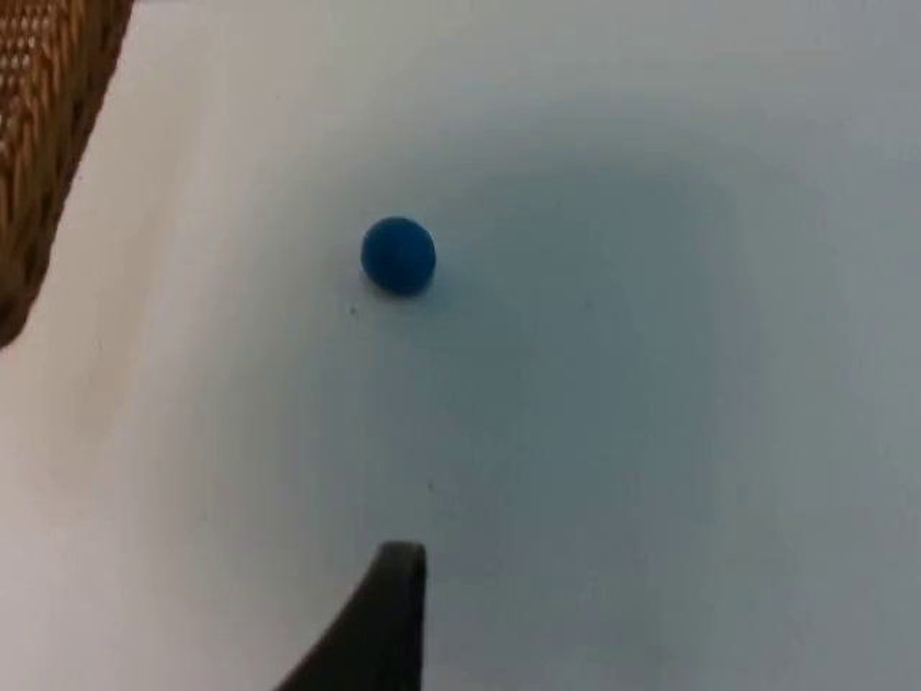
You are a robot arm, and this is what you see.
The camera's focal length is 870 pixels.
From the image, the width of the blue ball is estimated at 0.041 m.
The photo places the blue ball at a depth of 0.478 m.
